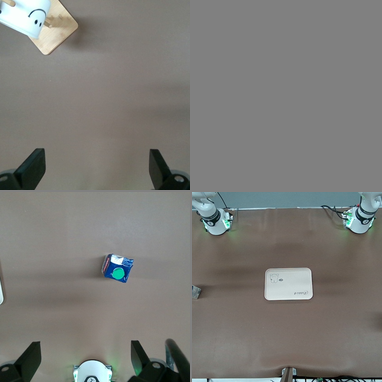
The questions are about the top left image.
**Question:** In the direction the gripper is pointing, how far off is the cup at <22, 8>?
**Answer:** 6.8 in

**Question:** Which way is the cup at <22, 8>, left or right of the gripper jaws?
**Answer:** Left

